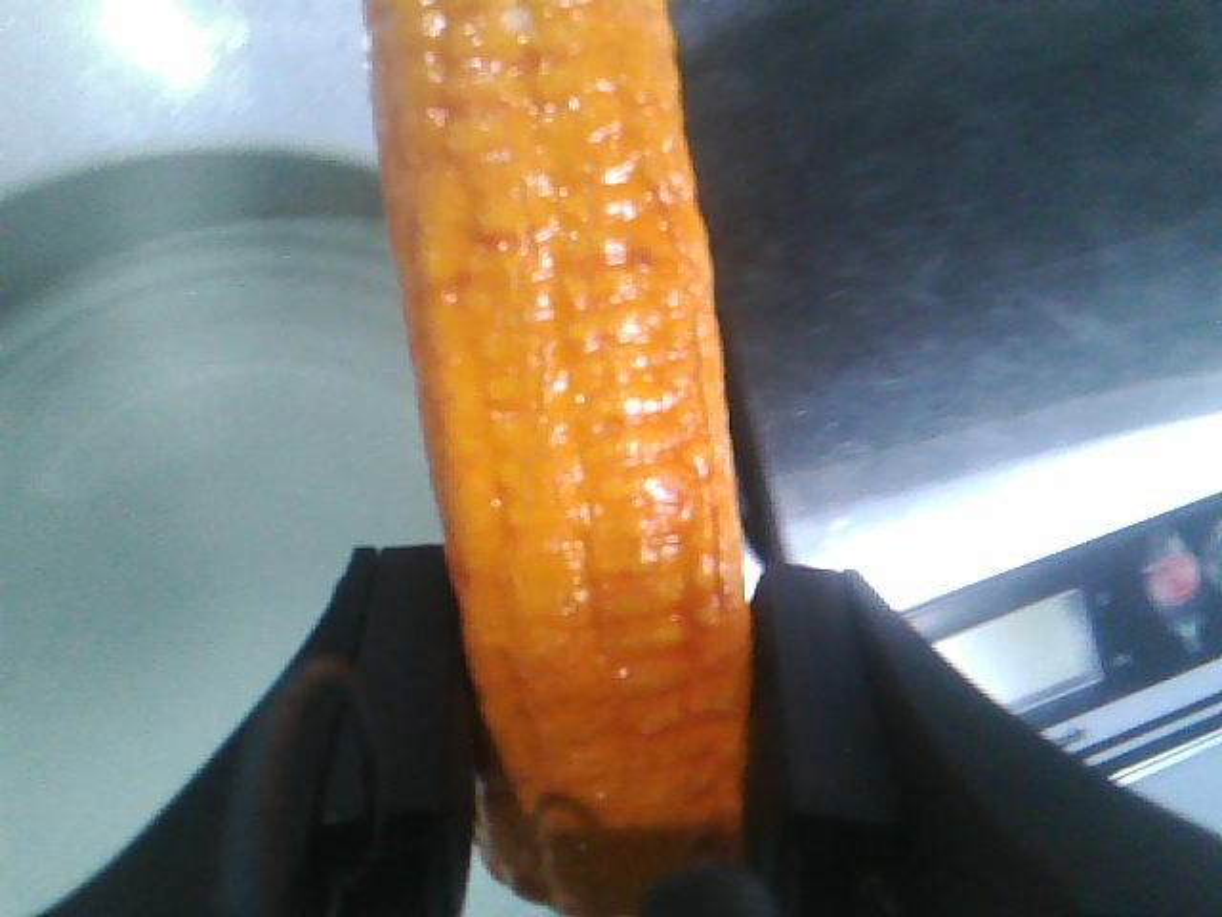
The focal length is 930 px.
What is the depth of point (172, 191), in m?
0.188
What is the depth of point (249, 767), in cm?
7.7
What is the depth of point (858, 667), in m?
0.093
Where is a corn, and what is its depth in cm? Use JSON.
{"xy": [548, 239], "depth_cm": 9.0}
